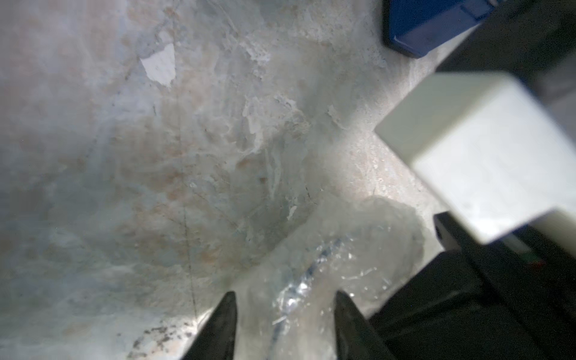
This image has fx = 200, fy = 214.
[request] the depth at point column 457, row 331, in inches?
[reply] 2.9 in.
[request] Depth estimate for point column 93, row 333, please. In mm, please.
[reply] 98 mm.
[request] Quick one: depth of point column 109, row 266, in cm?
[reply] 10.0 cm.
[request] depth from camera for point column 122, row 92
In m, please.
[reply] 0.098 m.
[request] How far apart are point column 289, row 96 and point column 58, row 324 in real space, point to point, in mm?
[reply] 167 mm.
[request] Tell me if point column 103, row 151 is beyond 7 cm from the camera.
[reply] Yes.
